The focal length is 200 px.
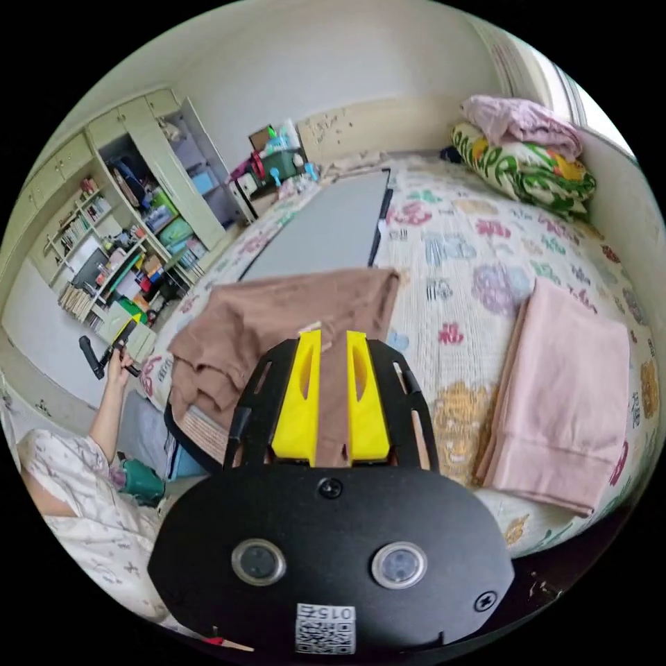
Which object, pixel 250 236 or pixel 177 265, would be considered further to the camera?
pixel 177 265

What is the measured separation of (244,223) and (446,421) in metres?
3.988

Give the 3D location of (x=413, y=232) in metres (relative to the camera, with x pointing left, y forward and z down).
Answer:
(-0.319, 0.646, -0.394)

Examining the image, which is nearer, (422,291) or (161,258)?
(422,291)

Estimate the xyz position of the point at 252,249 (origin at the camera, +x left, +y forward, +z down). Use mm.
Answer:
(452, 1030, -509)

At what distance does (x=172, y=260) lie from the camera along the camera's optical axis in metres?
1.941

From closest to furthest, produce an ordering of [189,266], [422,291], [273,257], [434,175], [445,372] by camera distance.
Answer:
[445,372] < [422,291] < [273,257] < [434,175] < [189,266]

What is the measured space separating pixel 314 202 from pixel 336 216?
1.444 feet

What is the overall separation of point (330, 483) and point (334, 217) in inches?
42.36

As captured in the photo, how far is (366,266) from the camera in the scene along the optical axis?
0.592 meters

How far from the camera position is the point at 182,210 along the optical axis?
6.912ft

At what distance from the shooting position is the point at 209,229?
2.637 meters

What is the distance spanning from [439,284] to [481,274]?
5.81 inches

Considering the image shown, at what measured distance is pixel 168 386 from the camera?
1.981 ft

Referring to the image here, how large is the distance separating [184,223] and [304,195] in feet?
7.425

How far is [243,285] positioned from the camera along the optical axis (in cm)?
74.3

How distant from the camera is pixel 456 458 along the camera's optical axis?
0.265 metres

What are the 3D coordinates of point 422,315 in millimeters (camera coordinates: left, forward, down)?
(-230, 452, -52)

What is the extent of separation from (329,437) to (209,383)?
38.8cm

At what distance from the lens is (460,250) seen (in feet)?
1.732

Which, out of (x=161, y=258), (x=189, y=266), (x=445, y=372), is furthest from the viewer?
(x=189, y=266)

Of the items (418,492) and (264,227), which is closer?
(418,492)

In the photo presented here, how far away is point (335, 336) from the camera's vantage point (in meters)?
0.468
